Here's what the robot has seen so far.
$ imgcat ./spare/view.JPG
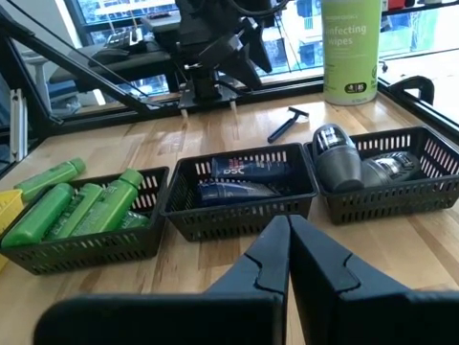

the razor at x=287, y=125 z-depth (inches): 21
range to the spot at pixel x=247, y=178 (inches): 14
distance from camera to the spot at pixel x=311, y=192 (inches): 12
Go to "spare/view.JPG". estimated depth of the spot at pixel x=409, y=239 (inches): 11
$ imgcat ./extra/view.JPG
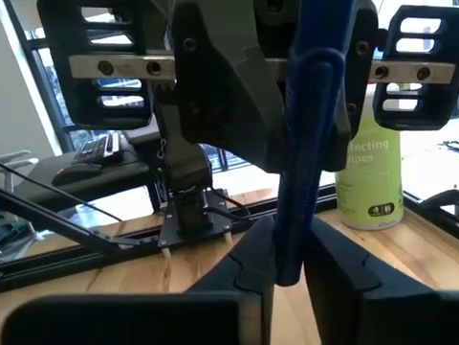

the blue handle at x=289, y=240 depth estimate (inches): 3
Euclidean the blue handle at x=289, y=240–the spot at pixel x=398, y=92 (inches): 4
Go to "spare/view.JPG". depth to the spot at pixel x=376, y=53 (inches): 21
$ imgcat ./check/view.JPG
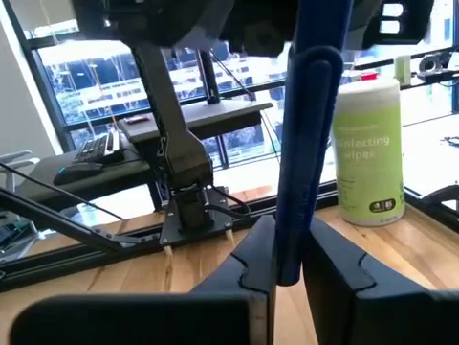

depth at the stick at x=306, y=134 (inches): 3
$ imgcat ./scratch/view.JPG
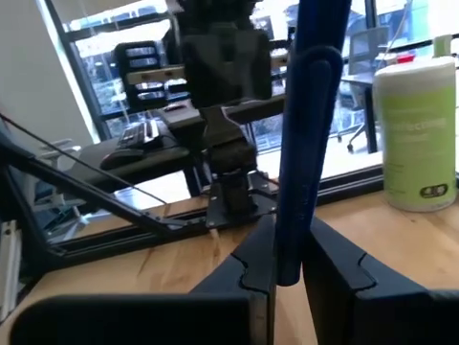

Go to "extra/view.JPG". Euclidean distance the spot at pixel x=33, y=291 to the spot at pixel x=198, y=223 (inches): 11
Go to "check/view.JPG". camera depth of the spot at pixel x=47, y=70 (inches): 125
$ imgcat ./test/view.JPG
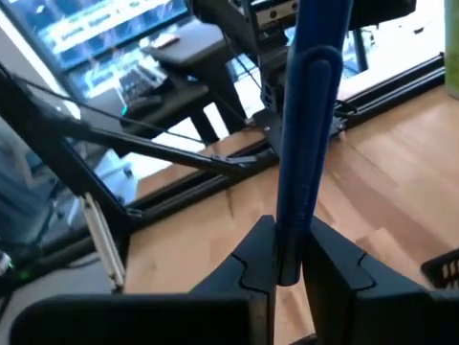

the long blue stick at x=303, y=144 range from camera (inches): 3
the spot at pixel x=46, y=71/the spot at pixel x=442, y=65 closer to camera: spot at pixel x=442, y=65
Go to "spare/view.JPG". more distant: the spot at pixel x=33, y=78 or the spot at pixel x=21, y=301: spot at pixel x=33, y=78
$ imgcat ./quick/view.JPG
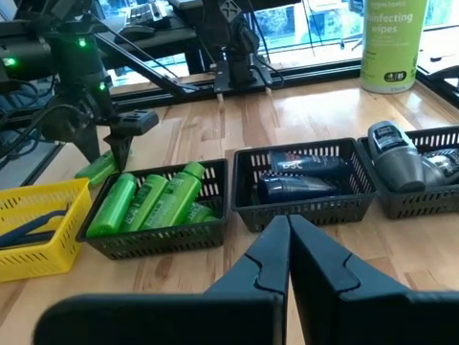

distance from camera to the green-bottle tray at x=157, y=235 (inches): 13
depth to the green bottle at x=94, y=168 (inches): 19
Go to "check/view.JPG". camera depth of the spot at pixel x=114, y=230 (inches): 26
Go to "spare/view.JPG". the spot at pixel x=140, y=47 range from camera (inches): 42
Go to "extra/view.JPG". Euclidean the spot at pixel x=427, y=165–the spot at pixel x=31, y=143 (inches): 145
